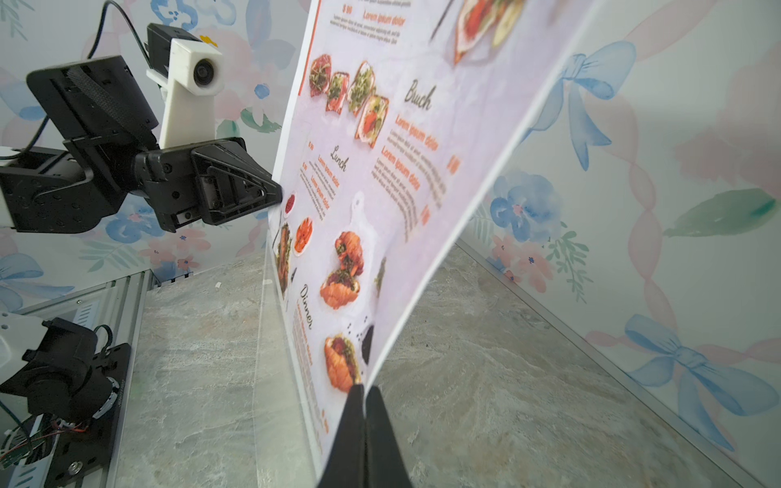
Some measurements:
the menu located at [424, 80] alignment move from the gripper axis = 17 millimeters to the right, 93 millimeters up
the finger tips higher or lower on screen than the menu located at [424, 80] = lower
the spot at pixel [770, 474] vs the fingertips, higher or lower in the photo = lower
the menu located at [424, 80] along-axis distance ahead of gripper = 50 millimeters
